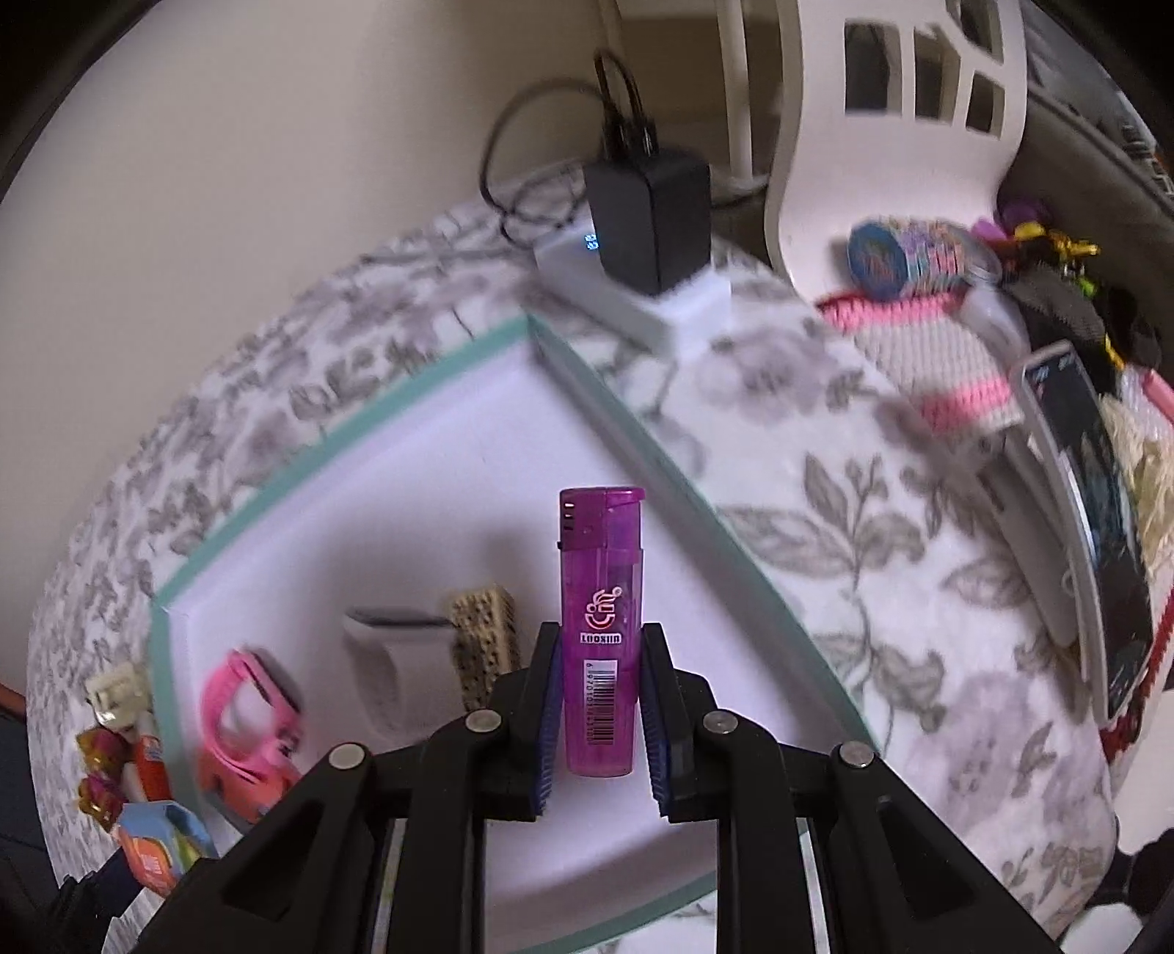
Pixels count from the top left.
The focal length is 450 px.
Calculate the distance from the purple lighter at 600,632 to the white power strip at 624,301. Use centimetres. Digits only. 16.1
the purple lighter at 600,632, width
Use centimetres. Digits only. 1.9
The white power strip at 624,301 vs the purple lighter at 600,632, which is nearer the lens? purple lighter
